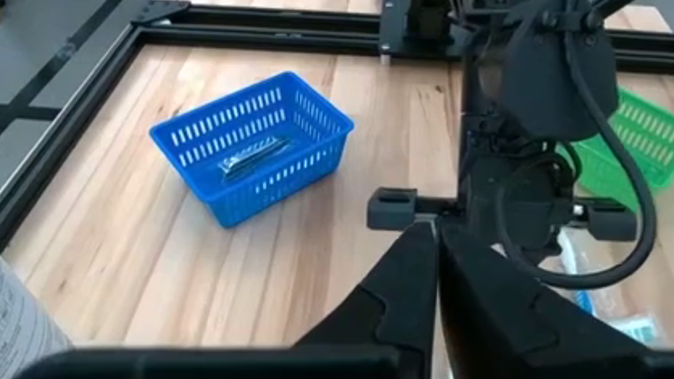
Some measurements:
Q1. Estimate how far from the lens the surface at x=33, y=15 is. (Unit: cm)
A1. 236.9

Q2. Quick check: how far is the grey packet at x=253, y=152 from the surface at x=33, y=15 (cm)?
A2. 233.9

Q3. depth of the surface at x=324, y=29
(Unit: cm)
A3. 69.1

